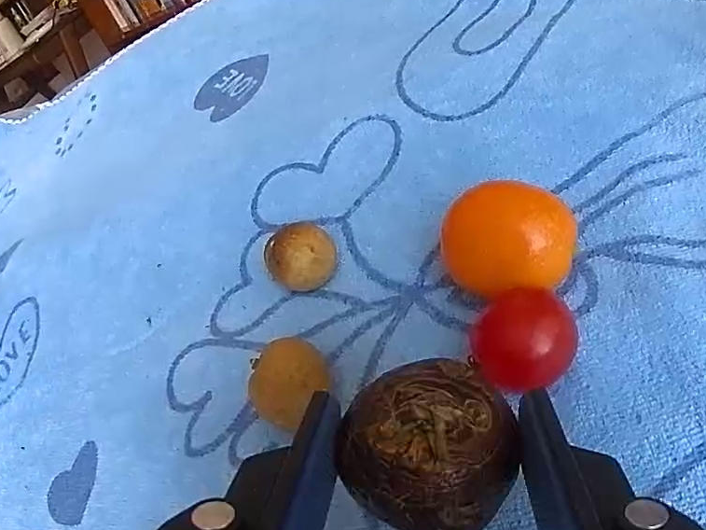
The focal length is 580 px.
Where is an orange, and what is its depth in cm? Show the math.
Location: (505, 235)
Edges: (440, 246), (576, 226)
Size in the image = √((576 - 440)² + (246 - 226)²) = 137 px
True size ≈ 4.2 cm
Distance from the camera = focal length · true size / size in the image = 580 · 4.2 / 137 = 17.8 cm
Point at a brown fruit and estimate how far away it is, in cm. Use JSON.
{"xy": [426, 441], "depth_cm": 10.4}
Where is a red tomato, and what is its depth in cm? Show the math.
Location: (525, 336)
Edges: (489, 305), (560, 375)
Size in the image = √((560 - 489)² + (375 - 305)²) = 100 px
True size ≈ 2.6 cm
Distance from the camera = focal length · true size / size in the image = 580 · 2.6 / 100 = 15.1 cm
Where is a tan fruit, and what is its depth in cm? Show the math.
Location: (302, 252)
Edges: (276, 231), (325, 281)
Size in the image = √((325 - 276)² + (281 - 231)²) = 70 px
True size ≈ 2.6 cm
Distance from the camera = focal length · true size / size in the image = 580 · 2.6 / 70 = 21.5 cm
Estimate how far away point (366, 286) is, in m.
0.204
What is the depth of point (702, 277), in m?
0.156
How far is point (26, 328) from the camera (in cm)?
27.5
